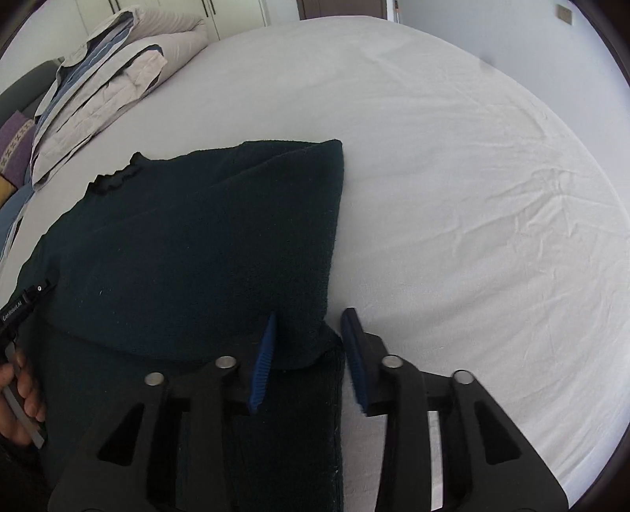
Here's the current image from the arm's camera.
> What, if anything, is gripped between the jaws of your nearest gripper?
Nothing gripped; the jaws are open
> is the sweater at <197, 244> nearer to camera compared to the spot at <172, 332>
no
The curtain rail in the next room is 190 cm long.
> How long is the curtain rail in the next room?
190 cm
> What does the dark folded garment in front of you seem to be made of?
It seems to be made of soft knitted fabric.
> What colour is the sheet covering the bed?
White
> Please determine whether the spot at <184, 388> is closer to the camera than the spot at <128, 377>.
yes
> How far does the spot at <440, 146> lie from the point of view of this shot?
The distance between the camera and the spot at <440, 146> comes out to 178 millimeters.
